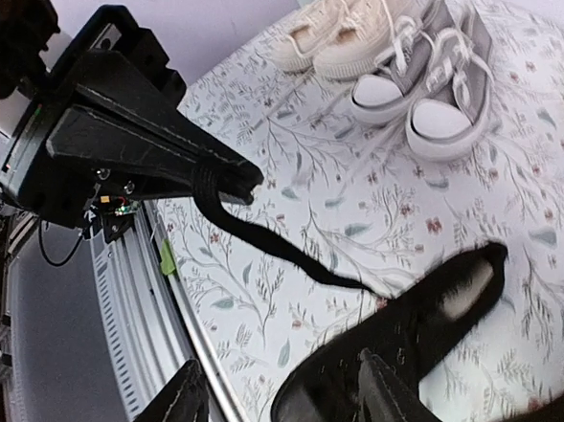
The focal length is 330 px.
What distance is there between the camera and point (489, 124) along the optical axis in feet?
1.084

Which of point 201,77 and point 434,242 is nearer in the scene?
point 434,242

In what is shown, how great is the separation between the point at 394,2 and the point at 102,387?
0.738 meters

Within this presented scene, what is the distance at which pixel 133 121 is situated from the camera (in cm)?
10.8

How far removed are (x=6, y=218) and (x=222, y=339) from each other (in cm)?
102.5

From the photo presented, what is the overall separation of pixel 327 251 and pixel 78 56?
0.974ft

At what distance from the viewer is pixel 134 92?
0.351 ft

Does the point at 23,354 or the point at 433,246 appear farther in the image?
the point at 23,354

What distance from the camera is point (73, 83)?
0.104 m

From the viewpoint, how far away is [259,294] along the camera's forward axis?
0.360 m

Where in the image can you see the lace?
(258, 237)

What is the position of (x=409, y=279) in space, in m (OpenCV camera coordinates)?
(0.124, 0.067, 0.298)

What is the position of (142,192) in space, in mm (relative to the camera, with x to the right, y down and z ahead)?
(-66, -8, 144)

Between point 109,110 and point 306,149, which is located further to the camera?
point 306,149

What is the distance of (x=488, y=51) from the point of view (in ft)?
1.128

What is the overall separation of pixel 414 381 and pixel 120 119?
25.7 centimetres

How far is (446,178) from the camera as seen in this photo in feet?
1.075

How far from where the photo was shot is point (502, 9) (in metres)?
0.403
